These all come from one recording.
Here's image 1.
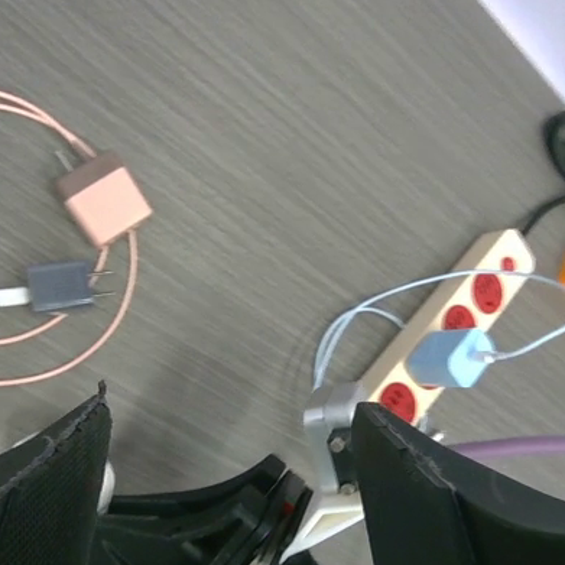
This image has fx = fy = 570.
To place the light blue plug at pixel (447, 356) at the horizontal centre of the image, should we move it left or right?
left

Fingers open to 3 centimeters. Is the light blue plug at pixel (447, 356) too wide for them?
yes

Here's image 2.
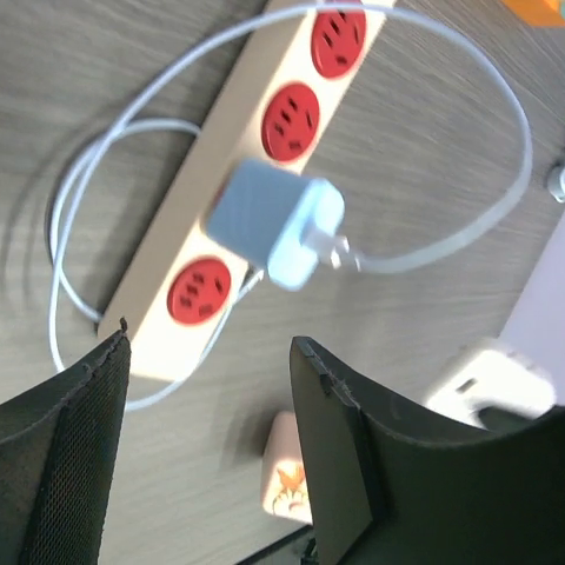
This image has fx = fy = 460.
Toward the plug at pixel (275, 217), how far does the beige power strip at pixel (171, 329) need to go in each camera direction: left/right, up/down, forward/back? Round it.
4 centimeters right, then 5 centimeters up, then 4 centimeters back

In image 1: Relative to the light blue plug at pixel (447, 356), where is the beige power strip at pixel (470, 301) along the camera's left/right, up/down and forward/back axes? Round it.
4 centimeters right, then 4 centimeters up, then 7 centimeters forward

